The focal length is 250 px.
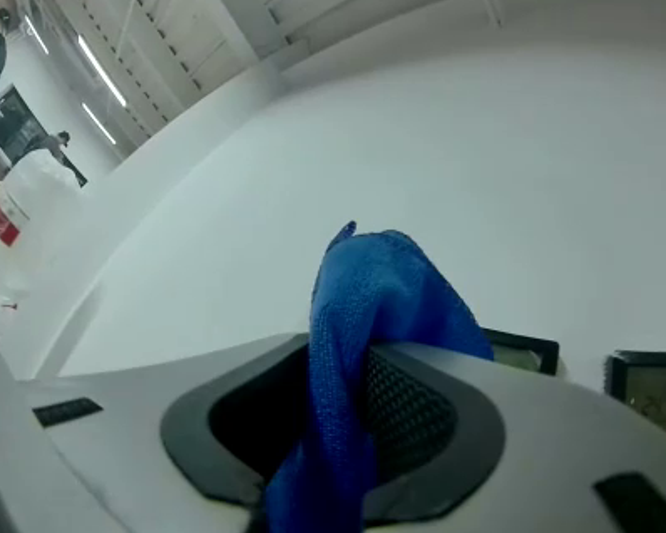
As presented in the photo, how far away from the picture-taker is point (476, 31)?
1.799ft

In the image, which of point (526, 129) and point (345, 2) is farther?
point (345, 2)

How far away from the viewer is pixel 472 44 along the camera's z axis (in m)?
0.483

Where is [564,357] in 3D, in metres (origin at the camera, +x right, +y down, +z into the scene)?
(0.143, 0.065, 0.125)

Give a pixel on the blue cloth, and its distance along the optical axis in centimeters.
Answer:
(355, 376), 10.6 centimeters

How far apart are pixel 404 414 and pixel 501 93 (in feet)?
1.535

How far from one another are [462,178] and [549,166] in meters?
0.098

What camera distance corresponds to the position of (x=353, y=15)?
1.107m

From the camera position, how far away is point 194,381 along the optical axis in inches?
2.88

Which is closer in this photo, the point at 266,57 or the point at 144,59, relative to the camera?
the point at 266,57

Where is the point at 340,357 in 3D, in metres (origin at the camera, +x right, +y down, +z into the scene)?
(0.003, 0.037, 0.103)

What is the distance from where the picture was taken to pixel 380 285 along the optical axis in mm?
106

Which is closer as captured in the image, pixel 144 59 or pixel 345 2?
pixel 345 2

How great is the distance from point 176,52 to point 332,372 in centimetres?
363.5

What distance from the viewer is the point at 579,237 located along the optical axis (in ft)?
0.498

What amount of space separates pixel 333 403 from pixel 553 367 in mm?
126

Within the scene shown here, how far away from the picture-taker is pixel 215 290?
0.368 metres

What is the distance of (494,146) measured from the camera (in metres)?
0.254
